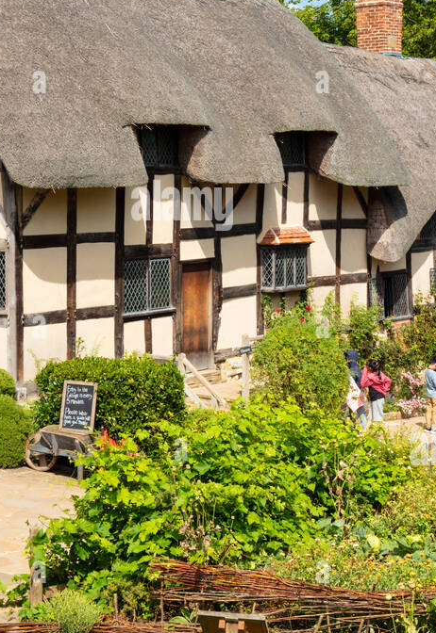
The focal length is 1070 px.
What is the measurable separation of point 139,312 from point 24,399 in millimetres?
2516

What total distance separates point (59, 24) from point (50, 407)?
5.62 metres

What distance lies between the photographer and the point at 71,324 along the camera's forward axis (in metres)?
14.8

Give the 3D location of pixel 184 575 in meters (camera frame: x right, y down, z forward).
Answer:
(-0.23, 1.75, 7.36)

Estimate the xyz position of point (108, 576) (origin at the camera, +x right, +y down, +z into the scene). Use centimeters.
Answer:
(-78, 184, 770)

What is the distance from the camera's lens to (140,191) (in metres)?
15.8

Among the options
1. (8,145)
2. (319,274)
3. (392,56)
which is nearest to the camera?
(8,145)

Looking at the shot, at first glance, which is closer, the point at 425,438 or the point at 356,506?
the point at 356,506

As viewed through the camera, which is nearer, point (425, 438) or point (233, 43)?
point (425, 438)

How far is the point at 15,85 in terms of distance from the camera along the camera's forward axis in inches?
544

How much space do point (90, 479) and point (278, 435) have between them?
1.86m

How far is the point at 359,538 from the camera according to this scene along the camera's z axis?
341 inches

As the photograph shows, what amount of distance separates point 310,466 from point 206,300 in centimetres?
822

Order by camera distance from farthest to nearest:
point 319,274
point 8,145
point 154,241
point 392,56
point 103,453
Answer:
point 392,56
point 319,274
point 154,241
point 8,145
point 103,453

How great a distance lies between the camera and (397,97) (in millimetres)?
22438

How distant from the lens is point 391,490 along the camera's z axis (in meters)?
9.47

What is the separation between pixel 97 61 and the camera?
15109 millimetres

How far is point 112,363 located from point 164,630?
696 cm

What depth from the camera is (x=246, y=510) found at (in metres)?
8.21

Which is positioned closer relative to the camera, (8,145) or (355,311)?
(8,145)

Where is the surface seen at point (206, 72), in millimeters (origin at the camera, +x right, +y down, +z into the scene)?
(-191, -4003, 17239)

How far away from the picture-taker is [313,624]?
7.23 m

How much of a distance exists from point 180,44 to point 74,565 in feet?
37.0
